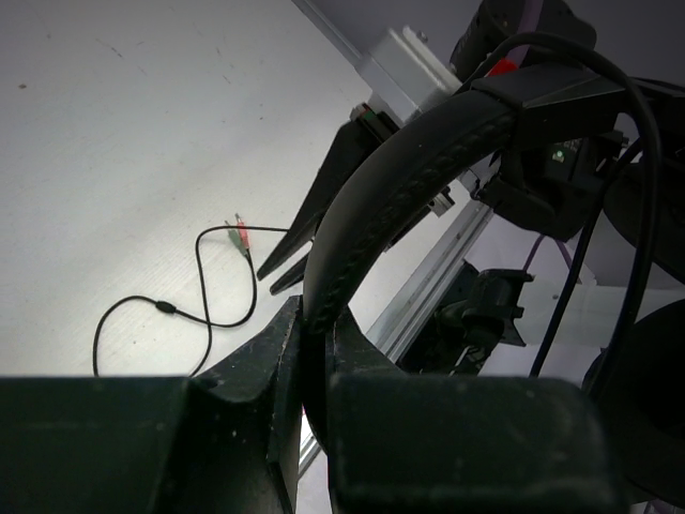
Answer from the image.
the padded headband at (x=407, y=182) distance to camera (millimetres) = 94
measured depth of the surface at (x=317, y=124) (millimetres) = 601
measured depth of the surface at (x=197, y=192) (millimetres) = 506
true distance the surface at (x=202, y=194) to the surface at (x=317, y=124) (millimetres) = 200
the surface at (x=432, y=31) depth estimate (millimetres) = 619
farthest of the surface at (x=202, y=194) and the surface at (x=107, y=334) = surface at (x=202, y=194)
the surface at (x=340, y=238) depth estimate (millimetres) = 102
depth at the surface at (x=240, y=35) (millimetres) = 589
